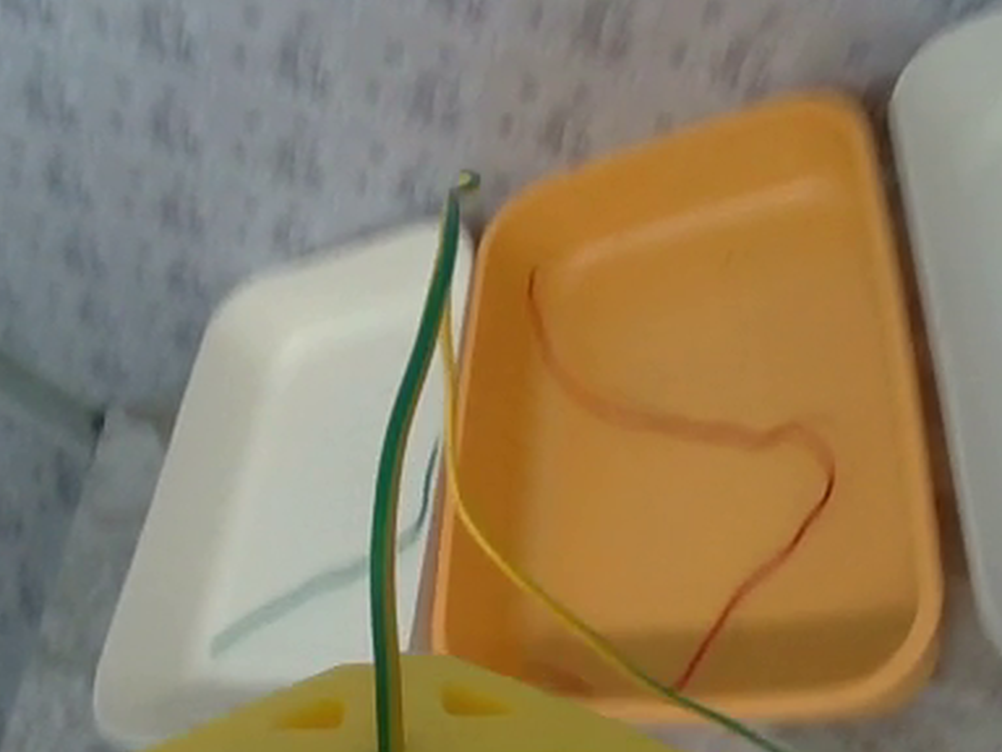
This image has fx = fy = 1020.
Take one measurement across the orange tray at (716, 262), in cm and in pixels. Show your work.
True size ≈ 24.9 cm
Edges: (462, 459), (916, 391)
Size in the image = √((916 − 462)² + (459 − 391)²) = 459 px
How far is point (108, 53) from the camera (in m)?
0.648
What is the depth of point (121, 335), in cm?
92.5
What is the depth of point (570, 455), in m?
0.631
